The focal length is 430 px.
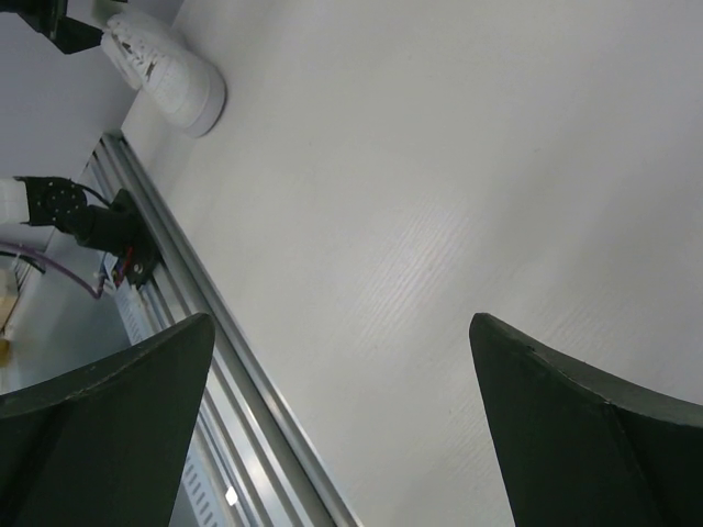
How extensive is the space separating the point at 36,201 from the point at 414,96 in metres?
0.48

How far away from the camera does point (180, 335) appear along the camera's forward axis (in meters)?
0.12

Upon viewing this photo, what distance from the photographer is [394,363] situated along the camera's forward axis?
33.0 centimetres

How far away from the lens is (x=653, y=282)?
9.40 inches

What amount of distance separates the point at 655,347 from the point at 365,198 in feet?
0.79

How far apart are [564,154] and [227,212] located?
36.7 centimetres

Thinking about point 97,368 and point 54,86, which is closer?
point 97,368

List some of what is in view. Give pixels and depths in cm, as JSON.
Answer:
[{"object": "rail", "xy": [250, 377], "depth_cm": 43.0}]

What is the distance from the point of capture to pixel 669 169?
0.24m

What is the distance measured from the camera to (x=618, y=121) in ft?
0.87

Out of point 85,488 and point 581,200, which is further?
point 581,200

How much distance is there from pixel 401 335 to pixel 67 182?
49.3 centimetres

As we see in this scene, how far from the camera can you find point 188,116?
1.823ft

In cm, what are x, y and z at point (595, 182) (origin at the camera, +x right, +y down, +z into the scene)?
(15.3, -5.3, 26.7)

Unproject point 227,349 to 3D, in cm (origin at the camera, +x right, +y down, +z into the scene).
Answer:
(-13.2, 8.8, 46.0)

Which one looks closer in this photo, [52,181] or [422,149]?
[422,149]

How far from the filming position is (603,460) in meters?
0.07

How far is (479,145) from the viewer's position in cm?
32.3
